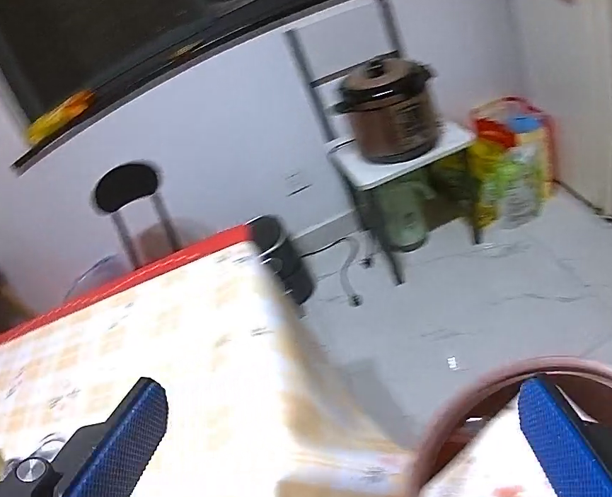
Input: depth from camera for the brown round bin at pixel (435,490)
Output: 12.9 in
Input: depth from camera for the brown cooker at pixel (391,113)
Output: 44.0 in
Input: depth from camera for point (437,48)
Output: 56.1 in
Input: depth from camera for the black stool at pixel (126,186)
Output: 45.4 in
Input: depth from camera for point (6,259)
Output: 56.4 in
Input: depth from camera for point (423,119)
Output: 45.3 in
